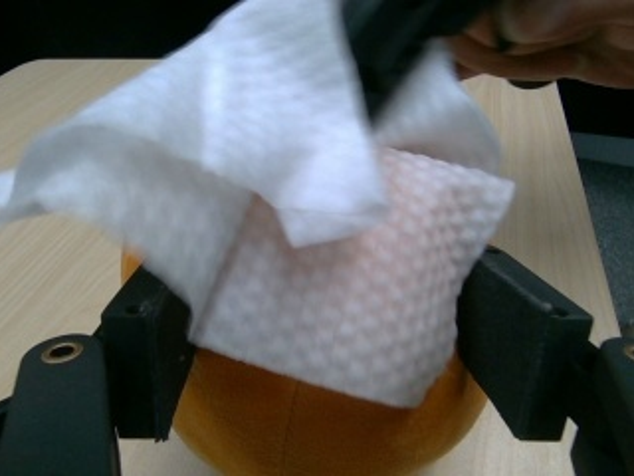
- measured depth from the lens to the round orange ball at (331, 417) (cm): 9.2
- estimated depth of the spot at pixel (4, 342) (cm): 20.7
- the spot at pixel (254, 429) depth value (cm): 8.7
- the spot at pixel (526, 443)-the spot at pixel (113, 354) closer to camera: spot at pixel (113, 354)
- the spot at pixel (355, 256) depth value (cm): 9.7
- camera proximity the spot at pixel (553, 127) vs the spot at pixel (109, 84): spot at pixel (553, 127)
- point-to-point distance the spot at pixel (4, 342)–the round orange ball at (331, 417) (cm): 20.0
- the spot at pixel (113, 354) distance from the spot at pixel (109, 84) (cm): 45.6
